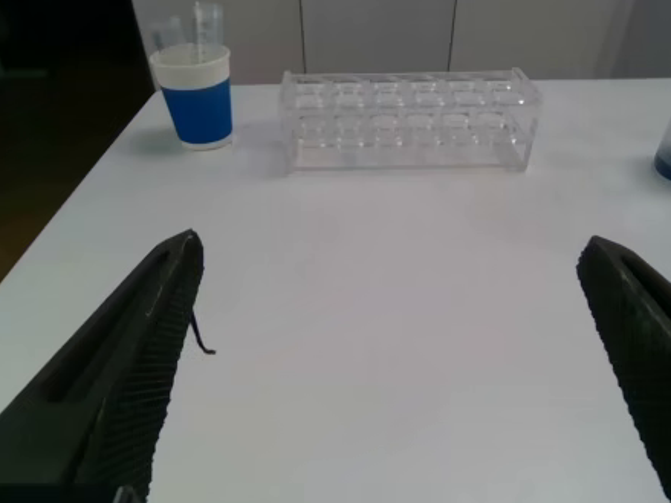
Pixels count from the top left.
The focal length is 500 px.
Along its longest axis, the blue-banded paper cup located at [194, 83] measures 10 centimeters.
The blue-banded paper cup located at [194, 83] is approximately 6 centimeters in width.
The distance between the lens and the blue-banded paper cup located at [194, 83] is 48 centimeters.
